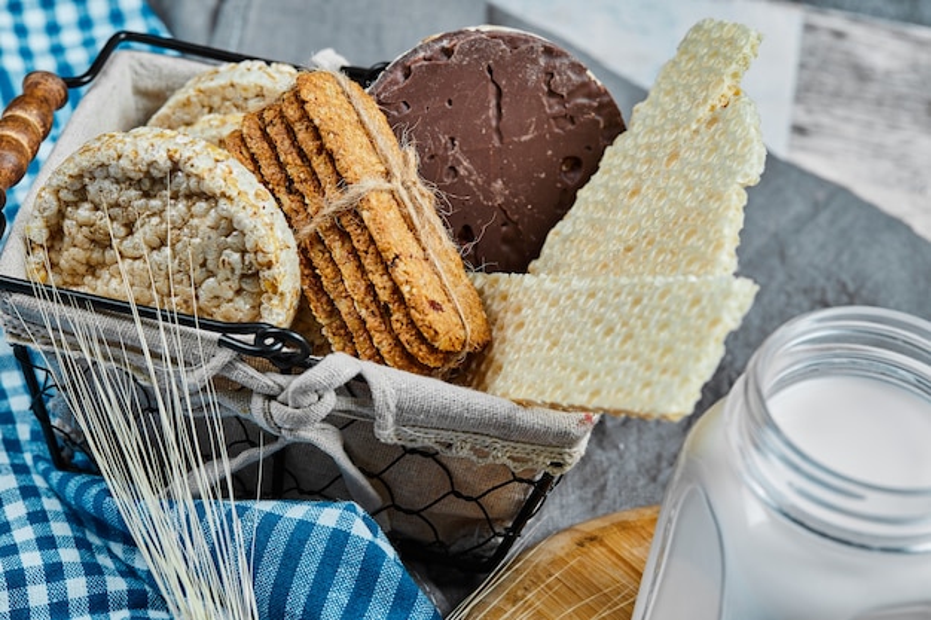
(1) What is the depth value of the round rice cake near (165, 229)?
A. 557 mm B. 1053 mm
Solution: A
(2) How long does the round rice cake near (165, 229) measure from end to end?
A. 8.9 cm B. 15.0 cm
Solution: A
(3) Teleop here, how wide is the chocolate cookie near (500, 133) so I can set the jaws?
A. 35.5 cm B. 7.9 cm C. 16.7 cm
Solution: B
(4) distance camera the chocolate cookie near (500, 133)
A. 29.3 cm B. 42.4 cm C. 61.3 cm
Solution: C
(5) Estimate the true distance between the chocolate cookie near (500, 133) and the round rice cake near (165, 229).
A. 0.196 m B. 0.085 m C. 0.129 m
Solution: C
